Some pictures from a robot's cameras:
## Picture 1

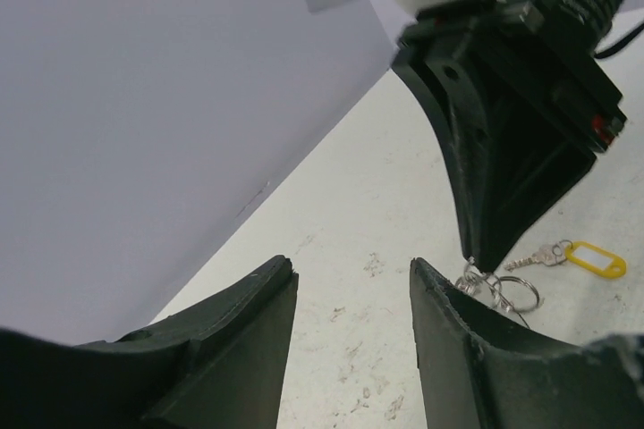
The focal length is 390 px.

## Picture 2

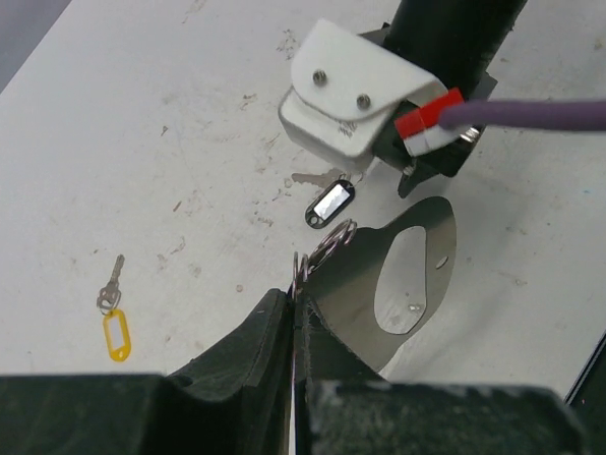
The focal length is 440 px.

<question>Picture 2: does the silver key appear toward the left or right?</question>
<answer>Left.</answer>
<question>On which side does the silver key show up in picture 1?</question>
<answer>Right.</answer>
